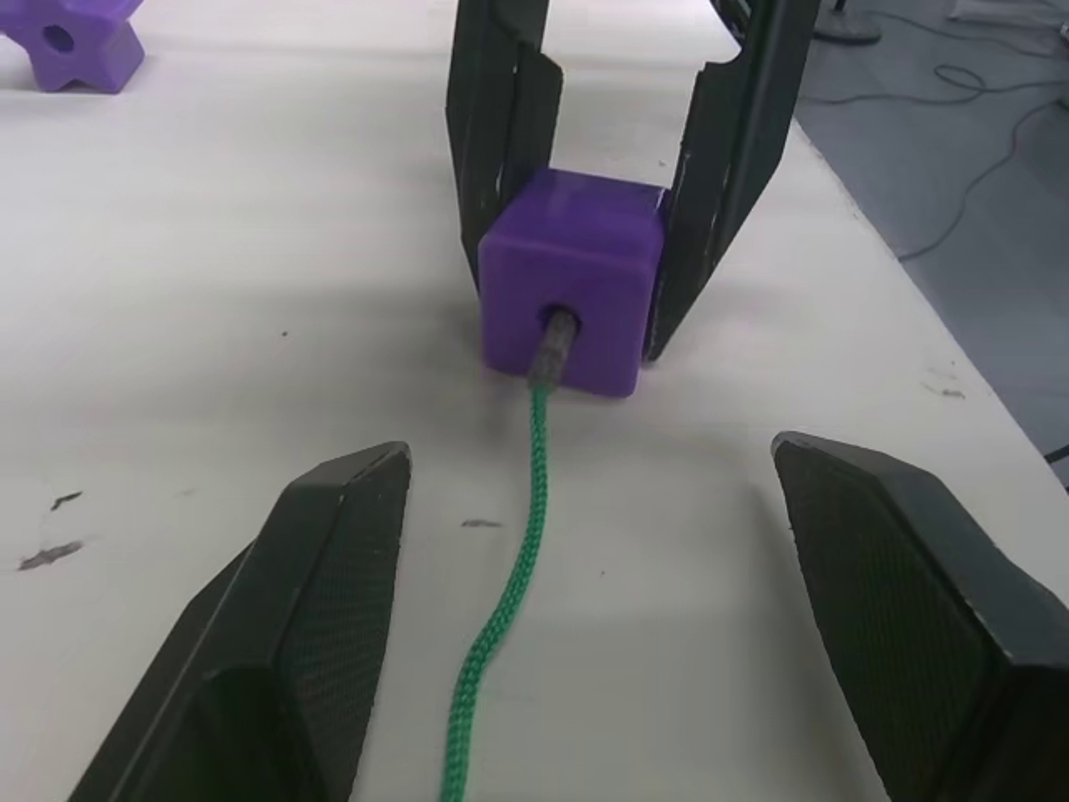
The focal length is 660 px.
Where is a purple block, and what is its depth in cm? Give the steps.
Location: (577, 241)
Edge pixels: (480, 263), (650, 294)
Size in the image = √((650 − 480)² + (294 − 263)²) = 173 px
Real size ≈ 2.8 cm
Distance from the camera = focal length × real size / size in the image = 660 × 2.8 / 173 = 10.7 cm
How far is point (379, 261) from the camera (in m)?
0.15
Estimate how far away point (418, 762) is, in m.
0.08
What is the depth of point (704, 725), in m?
0.09
